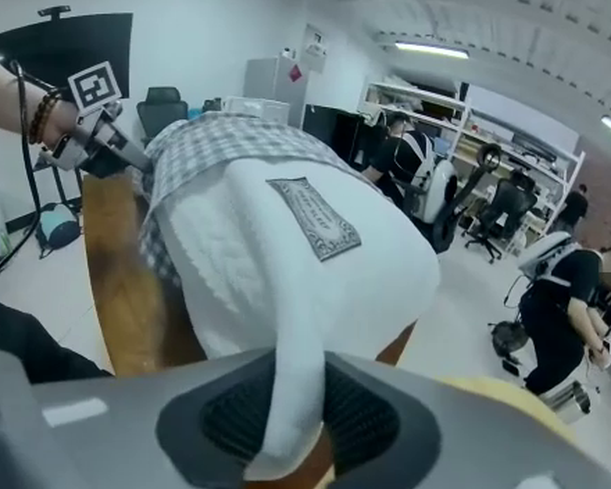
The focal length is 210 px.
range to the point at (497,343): 3.4 feet
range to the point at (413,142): 3.8 feet
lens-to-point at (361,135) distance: 6.1 feet
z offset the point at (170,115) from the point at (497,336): 1.7 feet
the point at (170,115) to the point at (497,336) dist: 10.3 feet
